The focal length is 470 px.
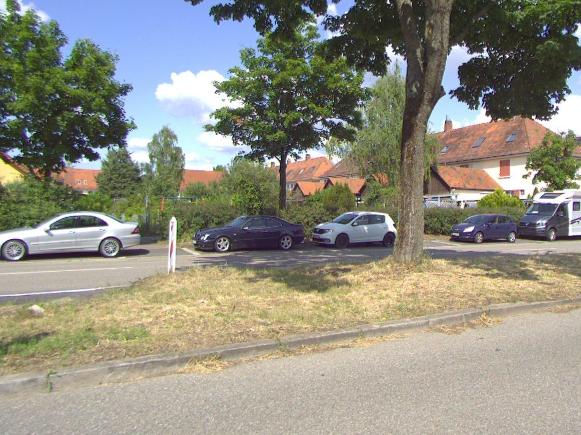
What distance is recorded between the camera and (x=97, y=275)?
9696mm

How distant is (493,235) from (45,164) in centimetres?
2261

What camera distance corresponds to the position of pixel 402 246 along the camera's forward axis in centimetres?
890

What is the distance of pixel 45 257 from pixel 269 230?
7.81 m

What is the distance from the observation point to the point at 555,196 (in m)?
27.1

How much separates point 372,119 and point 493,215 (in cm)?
1645

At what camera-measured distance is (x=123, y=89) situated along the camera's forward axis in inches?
778

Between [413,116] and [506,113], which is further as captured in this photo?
[506,113]

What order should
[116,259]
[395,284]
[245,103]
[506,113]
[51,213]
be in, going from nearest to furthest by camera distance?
1. [395,284]
2. [506,113]
3. [116,259]
4. [51,213]
5. [245,103]

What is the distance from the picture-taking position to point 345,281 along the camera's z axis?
303 inches

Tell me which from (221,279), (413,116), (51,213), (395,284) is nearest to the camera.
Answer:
(395,284)

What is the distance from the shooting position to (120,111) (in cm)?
2006

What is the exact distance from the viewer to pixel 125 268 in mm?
10824

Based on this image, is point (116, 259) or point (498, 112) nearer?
point (498, 112)

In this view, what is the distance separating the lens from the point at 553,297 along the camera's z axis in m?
7.02

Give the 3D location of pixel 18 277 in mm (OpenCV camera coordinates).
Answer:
(-5369, 1128, 9588)

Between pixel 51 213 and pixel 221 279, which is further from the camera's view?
pixel 51 213

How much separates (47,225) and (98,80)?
5.67 metres

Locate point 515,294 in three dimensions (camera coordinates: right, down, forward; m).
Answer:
(3.29, 1.08, 6.79)

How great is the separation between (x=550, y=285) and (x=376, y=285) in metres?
2.91

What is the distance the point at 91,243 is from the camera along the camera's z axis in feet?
51.4

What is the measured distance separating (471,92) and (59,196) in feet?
48.2

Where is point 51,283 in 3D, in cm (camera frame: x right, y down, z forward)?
(-440, 116, 893)
